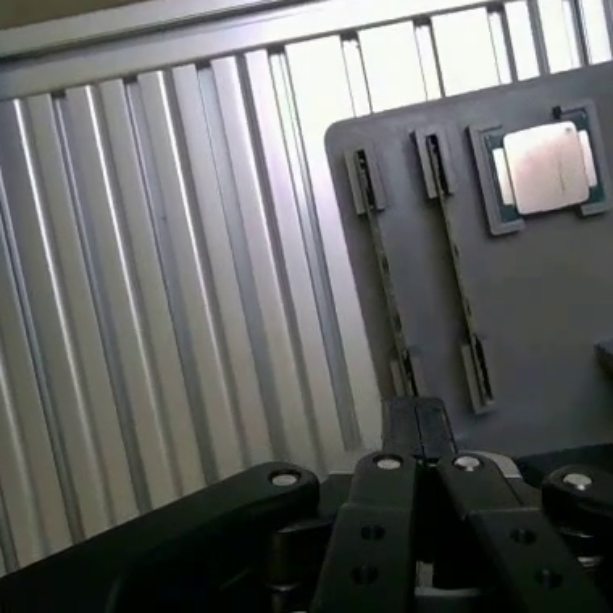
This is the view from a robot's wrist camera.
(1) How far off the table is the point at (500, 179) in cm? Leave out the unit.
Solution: 1.6
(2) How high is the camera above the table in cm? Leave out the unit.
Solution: 33.8
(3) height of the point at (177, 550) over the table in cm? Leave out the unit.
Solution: 25.3
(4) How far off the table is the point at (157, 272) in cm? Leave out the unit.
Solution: 0.0
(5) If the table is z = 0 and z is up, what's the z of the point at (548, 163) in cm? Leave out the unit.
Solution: 1.7
